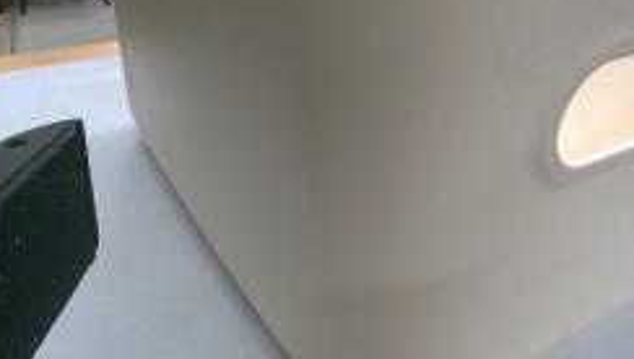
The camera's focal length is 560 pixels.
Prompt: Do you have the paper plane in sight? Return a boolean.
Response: False

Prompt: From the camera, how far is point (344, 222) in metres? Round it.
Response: 0.13 m

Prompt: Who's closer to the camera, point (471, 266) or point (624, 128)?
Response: Point (471, 266)

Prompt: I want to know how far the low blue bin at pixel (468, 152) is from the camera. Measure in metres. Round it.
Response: I don't see any low blue bin in this image.

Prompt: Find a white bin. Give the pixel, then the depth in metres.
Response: (385, 131), 0.11 m

